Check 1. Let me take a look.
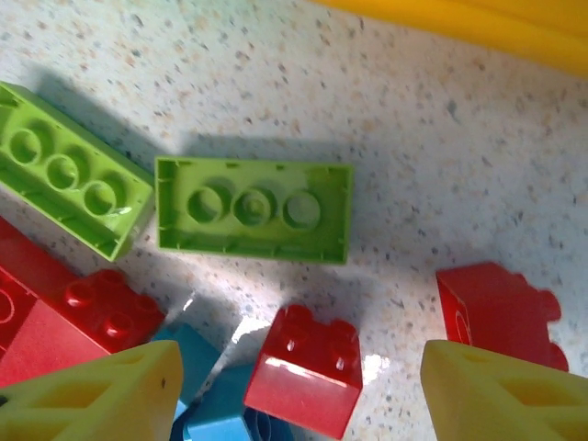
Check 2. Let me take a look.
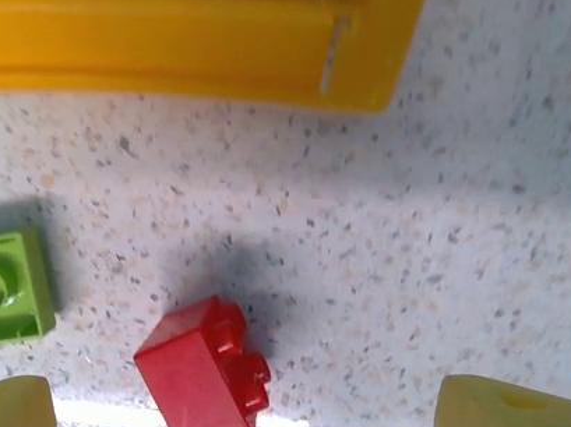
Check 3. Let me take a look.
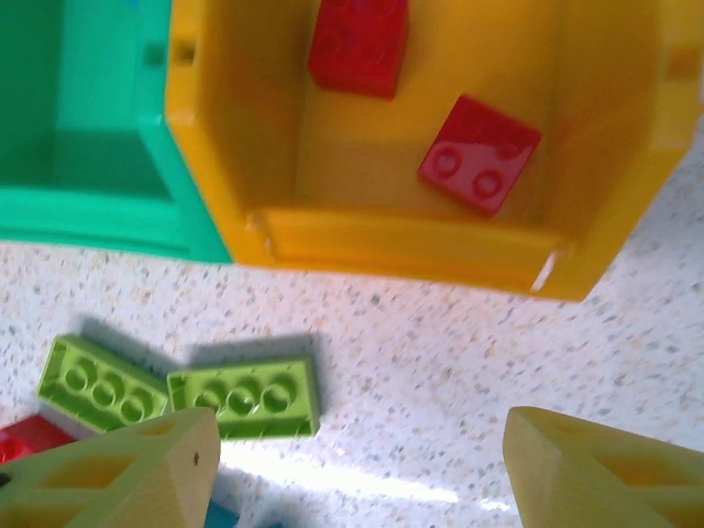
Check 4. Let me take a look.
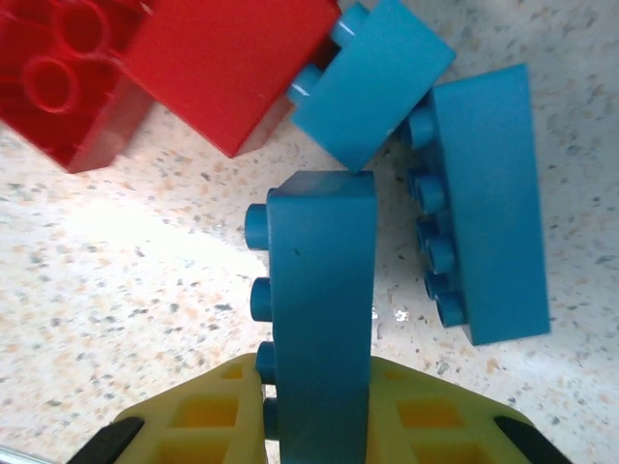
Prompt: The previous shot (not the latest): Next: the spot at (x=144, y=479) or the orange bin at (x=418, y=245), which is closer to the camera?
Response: the spot at (x=144, y=479)

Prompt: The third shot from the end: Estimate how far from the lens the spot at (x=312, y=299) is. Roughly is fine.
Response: approx. 16 cm

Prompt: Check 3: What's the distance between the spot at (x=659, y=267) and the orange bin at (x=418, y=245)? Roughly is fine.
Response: approx. 10 cm

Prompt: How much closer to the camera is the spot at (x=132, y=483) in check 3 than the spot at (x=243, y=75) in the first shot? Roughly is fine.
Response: 6 cm

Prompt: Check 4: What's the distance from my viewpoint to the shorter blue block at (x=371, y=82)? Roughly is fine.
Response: approx. 8 cm

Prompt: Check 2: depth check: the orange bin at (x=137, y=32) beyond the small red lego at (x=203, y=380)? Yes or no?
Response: no

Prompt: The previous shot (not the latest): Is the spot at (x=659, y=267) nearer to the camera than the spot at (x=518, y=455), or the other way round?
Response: the spot at (x=518, y=455)

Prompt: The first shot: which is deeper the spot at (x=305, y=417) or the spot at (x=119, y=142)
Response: the spot at (x=119, y=142)

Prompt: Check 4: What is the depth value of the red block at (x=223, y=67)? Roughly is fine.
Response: approx. 8 cm

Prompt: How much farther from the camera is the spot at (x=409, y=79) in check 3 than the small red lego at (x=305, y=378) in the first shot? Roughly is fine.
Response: 7 cm

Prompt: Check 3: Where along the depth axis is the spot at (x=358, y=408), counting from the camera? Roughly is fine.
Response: approx. 19 cm

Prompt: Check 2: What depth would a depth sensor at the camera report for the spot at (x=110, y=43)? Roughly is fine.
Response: approx. 12 cm

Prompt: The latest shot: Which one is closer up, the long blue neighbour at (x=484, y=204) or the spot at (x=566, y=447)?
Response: the long blue neighbour at (x=484, y=204)

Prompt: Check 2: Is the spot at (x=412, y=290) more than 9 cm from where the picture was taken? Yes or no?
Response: yes

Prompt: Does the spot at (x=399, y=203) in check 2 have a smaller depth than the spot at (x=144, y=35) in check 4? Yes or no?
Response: no

